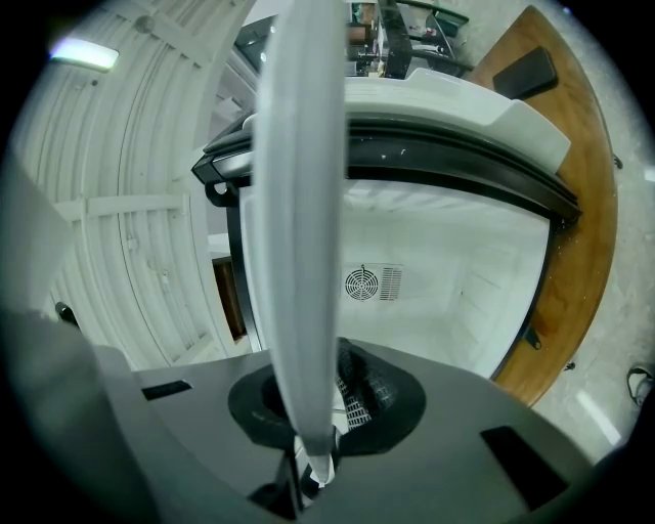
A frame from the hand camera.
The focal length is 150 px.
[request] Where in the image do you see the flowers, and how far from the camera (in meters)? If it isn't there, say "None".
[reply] None
[request] Checking: how far is the spot at column 217, row 337 from my camera right now (meters)?
[reply] The depth is 1.457 metres.
[request] Give a pixel on the round fan grille, and its distance along the optical axis in meters. If it isn't there, say "None".
[reply] column 361, row 282, 0.357 metres
